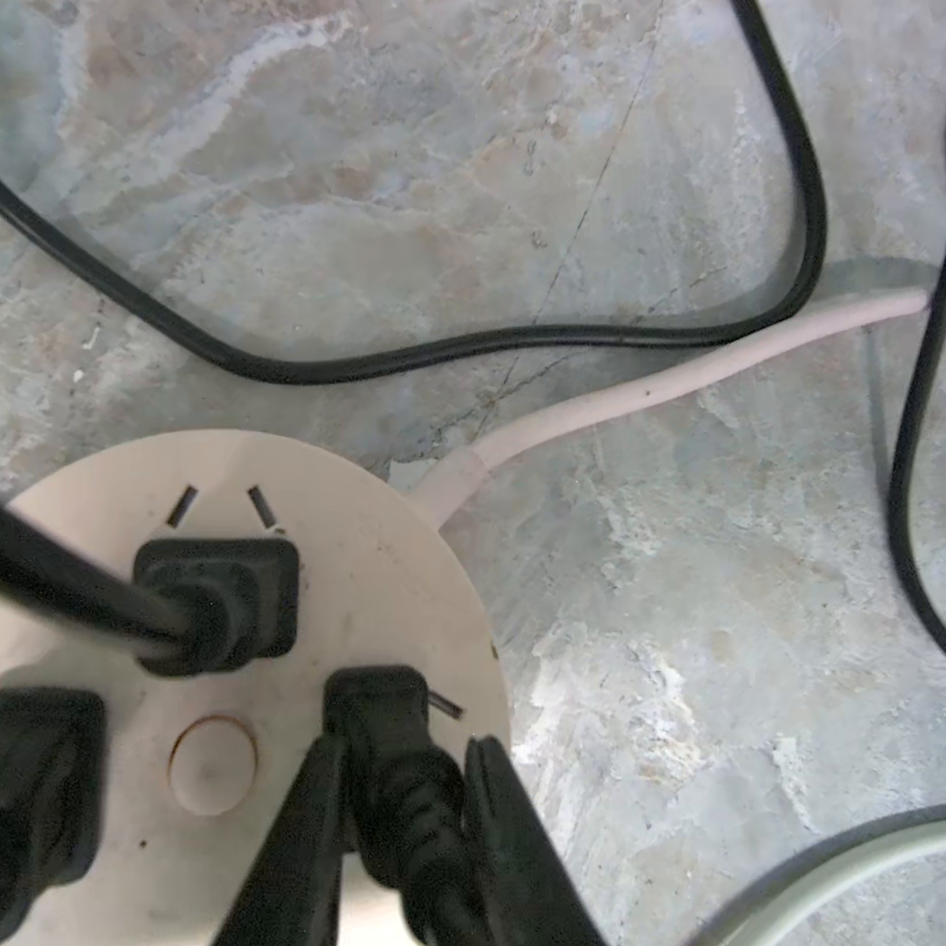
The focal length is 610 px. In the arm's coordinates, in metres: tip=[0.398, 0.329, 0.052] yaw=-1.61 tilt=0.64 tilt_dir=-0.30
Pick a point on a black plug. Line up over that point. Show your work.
Black plug: pixel (374, 698)
Spot straight below the gripper: (401, 775)
Offset right in the image ≈ -0.003 m
Offset up in the image ≈ 0.009 m
Image right, in the arm's axes = (cos(yaw), sin(yaw)) = (cos(-1.61), sin(-1.61)) = (-0.039, -0.999)
Image up, in the arm's axes = (-sin(yaw), cos(yaw)) = (0.999, -0.039)
Move = offset right × image right + offset up × image up = -0.003 × (-0.039, -0.999) + 0.009 × (0.999, -0.039) = (0.009, 0.003) m
Goal = tip + move = (0.398, 0.329) + (0.009, 0.003) = (0.407, 0.332) m
Length of the move = √(0.009² + 0.003²) = 0.009 m
Lined up before moving (within 0.02 m)? 0.009 < 0.02, so yes
